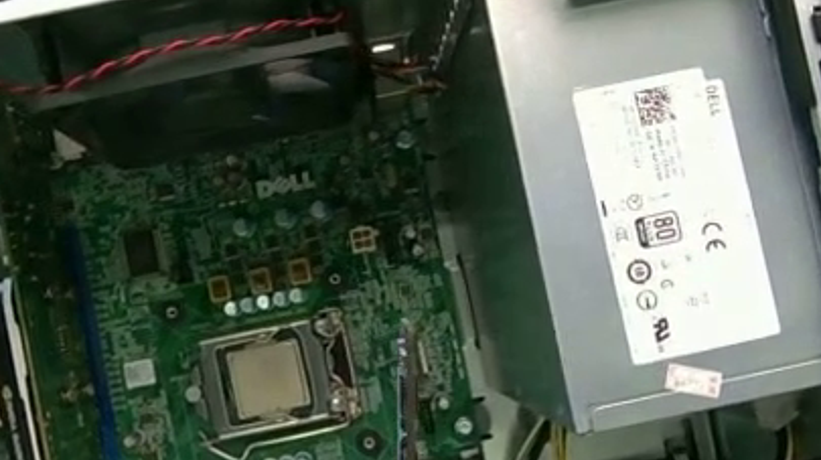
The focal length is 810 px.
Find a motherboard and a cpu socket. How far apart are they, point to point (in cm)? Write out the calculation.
Motherboard: pixel (155, 347), depth: about 36.0 cm
Cpu socket: pixel (276, 381), depth: about 35.5 cm
Offset across the image: about 5.7 cm
Depth offset = 36.0 - 35.5 = 0.5 cm
Distance = sqrt(offset across the image^2 + depth offset^2) = sqrt(5.7^2 + 0.5^2) = 5.7 cm
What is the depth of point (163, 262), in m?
0.362
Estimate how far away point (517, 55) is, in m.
0.224
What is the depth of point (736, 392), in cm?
22.1
